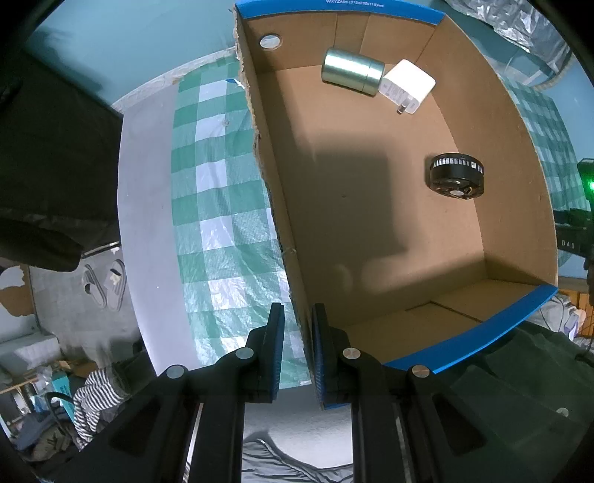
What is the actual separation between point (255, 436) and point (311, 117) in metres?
0.384

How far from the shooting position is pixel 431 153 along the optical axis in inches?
8.03

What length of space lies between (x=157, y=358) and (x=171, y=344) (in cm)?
3.4

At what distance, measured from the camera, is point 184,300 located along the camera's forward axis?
0.210 meters

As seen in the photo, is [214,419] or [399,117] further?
[399,117]

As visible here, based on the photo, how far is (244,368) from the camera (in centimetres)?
7.2

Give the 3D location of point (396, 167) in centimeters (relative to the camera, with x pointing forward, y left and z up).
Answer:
(20.5, -10.4, 8.5)

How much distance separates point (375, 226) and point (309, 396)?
7.48 inches

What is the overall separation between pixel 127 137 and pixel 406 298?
39.0 centimetres

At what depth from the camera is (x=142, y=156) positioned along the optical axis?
213 millimetres

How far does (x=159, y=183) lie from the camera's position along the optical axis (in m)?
0.212

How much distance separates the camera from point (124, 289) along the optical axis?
3.024ft

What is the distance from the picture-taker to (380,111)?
0.675 ft

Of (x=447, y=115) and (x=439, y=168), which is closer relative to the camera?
(x=439, y=168)

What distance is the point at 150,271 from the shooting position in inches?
8.33

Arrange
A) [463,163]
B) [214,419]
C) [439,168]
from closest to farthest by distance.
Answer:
[214,419] → [463,163] → [439,168]

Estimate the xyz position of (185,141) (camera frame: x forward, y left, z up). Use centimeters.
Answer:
(21.2, 12.2, 12.1)
